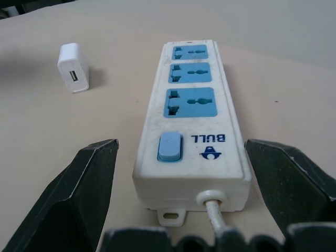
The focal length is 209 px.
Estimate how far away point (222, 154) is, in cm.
10.4
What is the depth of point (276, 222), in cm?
7.7
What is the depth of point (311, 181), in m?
0.061
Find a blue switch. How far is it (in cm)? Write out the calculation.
Location: (169, 146)
Endpoints: (158, 146), (183, 146)
Apparent span = 183 − 158 = 25 px
True span ≈ 1.3 cm
Distance = focal length × true span ÷ apparent span = 209 × 1.3 ÷ 25 = 10.9 cm
